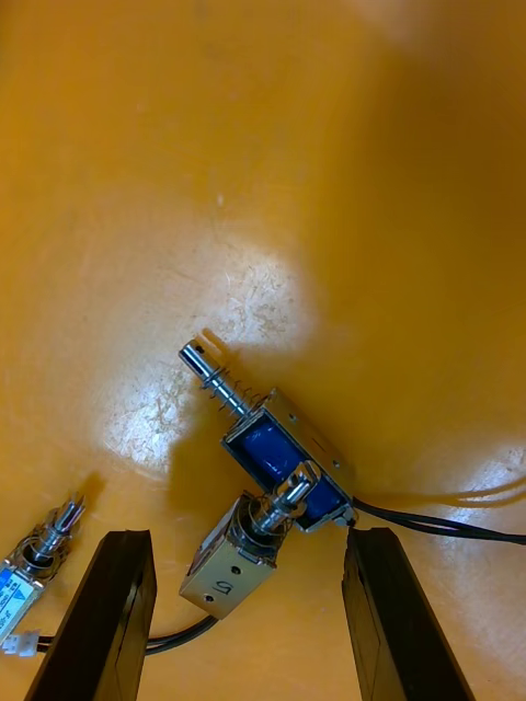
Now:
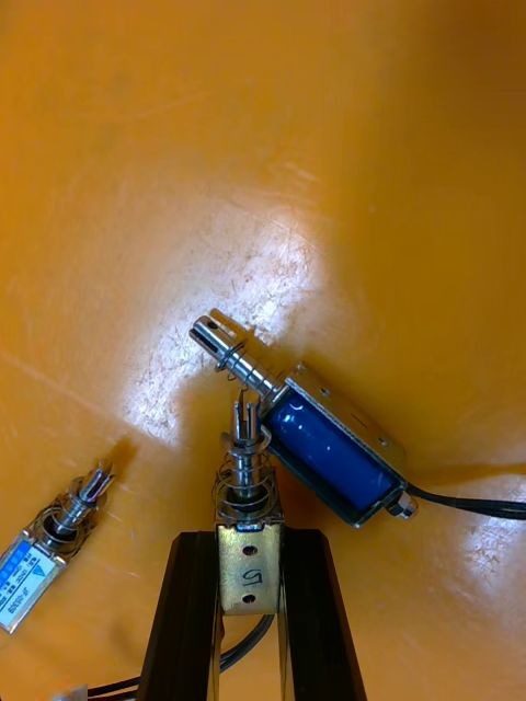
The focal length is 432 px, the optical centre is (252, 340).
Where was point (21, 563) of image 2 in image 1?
[3, 589]
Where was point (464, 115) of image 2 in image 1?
[363, 200]
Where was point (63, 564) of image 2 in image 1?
[40, 588]
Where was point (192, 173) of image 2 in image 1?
[144, 247]
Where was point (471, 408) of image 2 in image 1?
[387, 436]
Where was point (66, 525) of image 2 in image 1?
[43, 552]
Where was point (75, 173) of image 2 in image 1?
[43, 247]
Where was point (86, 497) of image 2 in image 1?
[60, 527]
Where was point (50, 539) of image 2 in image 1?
[29, 566]
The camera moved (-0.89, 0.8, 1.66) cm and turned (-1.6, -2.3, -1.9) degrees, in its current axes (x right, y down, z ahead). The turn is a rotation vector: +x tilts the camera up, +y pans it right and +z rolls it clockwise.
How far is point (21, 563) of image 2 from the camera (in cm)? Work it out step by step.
Same point in image 1: (3, 589)
Lens distortion: small
Without the rotation = (3, 589) rotated by (1.6, 2.3, 1.9) degrees = (22, 560)
Shift in y = 560 − 563 = -3 px, too small to triangulate
Depth by eye ≈ 10.2 cm
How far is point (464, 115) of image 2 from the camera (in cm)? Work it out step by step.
Same point in image 1: (363, 200)
Lens distortion: small
Without the rotation = (363, 200) rotated by (1.6, 2.3, 1.9) degrees = (388, 189)
Shift in x = 388 − 464 = -76 px
Pixels from centre = 388 − 252 = 136 px
Depth = (focal length × move right − pixels from centre × move ahead) ÷ shift = (432 × (-0.89) − 136 × 1.66) ÷ (-76) = (-384.48 − 225.76) ÷ (-76) = -610.24 ÷ (-76) = 8.0 cm
